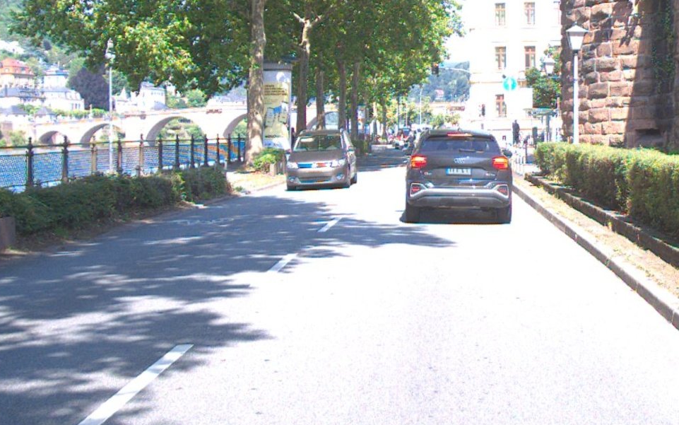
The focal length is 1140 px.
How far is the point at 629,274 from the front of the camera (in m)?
11.3

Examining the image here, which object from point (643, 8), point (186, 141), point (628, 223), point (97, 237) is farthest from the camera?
point (186, 141)

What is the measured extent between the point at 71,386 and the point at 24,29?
40.4 meters

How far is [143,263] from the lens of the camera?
13.9 meters

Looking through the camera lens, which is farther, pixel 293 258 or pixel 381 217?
pixel 381 217

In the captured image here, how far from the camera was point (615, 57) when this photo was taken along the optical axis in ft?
125

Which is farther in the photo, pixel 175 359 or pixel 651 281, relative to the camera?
pixel 651 281

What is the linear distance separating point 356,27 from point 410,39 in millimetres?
6033

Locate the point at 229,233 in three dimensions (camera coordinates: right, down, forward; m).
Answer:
(-1.66, 0.30, 17.81)

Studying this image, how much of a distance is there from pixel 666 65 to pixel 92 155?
18456 millimetres

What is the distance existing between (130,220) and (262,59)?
20.9 m

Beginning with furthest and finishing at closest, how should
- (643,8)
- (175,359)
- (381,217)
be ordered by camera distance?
(643,8) → (381,217) → (175,359)

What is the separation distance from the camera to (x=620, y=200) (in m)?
16.8

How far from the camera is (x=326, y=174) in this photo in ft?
105

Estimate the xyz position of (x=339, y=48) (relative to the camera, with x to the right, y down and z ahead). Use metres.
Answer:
(-0.02, -9.03, 66.18)

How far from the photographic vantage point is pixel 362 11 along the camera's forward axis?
6114cm

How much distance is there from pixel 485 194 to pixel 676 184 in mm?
6282

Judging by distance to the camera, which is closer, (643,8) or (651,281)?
(651,281)

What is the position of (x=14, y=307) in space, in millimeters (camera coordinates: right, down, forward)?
(-2879, 792, 10705)

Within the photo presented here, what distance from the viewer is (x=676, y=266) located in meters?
11.2

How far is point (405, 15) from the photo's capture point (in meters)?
63.1

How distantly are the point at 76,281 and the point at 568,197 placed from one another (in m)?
11.3

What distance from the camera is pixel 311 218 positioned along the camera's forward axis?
20650 mm
